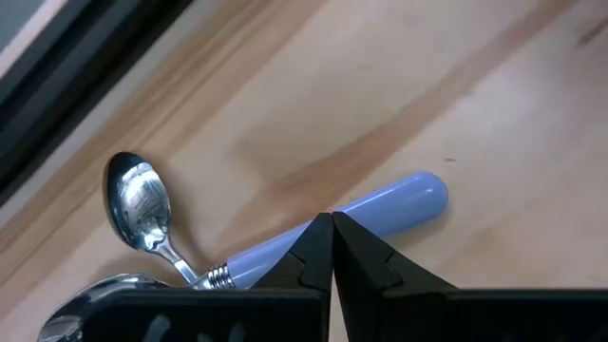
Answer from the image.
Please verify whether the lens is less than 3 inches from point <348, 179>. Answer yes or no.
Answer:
no
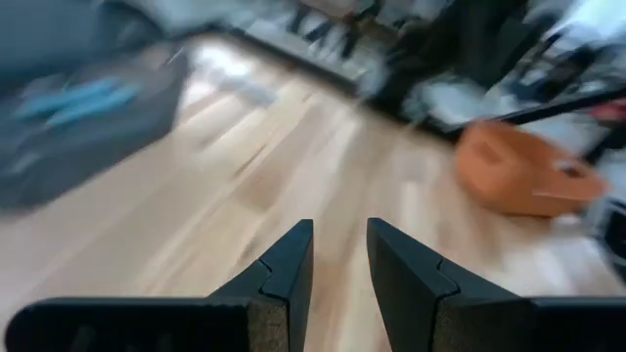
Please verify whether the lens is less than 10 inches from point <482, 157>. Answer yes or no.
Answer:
no
